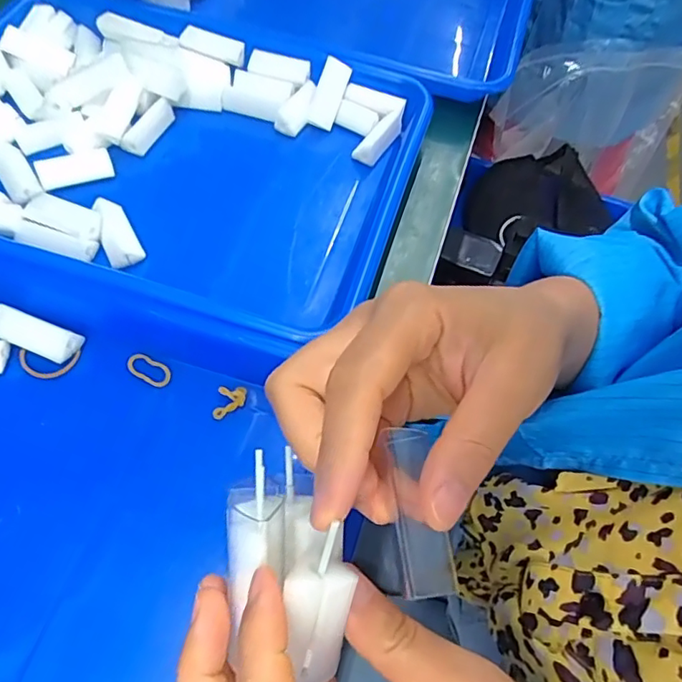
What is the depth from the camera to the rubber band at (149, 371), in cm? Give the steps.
Edges: (127, 359), (170, 381)
Physical size across the line of sight ≈ 2.7 cm
Size in pixels = √((170 - 127)² + (381 - 359)²) = 48 px
Focal length ≈ 550 px
Distance = focal length · physical size / size in pixels = 550 · 2.7 / 48 = 30.9 cm
